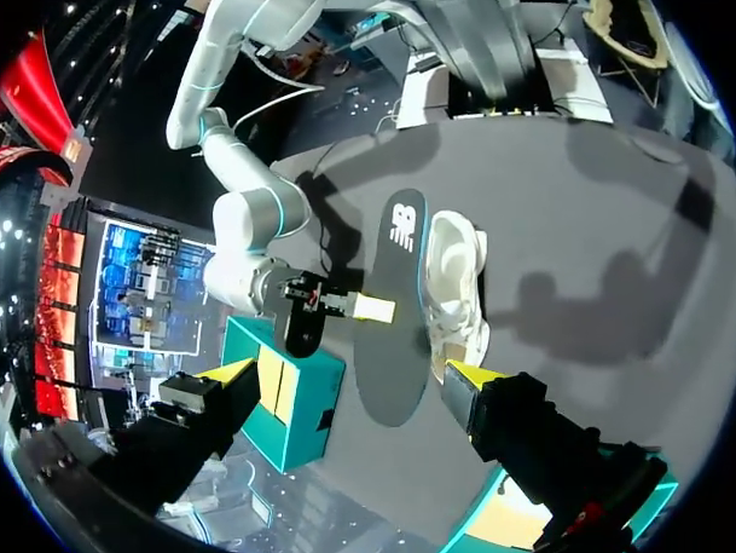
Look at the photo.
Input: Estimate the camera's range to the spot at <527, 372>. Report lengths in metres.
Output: approximately 0.351 metres
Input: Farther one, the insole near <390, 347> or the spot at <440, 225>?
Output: the spot at <440, 225>
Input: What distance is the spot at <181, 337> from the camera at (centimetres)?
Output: approximately 348.3 centimetres
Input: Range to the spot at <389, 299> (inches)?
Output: approximately 10.5 inches
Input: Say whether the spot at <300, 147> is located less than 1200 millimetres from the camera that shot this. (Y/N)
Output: N
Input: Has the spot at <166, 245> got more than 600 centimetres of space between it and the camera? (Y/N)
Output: N
